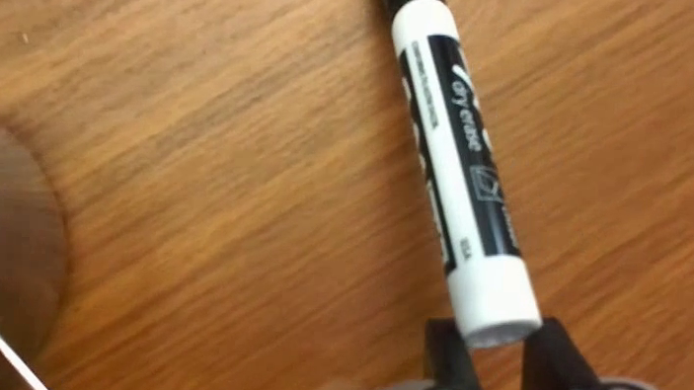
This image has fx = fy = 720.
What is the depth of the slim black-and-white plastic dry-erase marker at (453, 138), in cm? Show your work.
Actual size ≈ 1.7 cm
Edges: (418, 147), (485, 130)
Apparent size = √((485 - 418)² + (147 - 130)²) = 69 px
Distance from the camera = focal length · actual size / apparent size = 720 · 1.7 / 69 = 17.7 cm
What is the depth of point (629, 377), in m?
0.230
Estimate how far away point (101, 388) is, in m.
0.205
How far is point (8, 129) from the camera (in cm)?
19.7
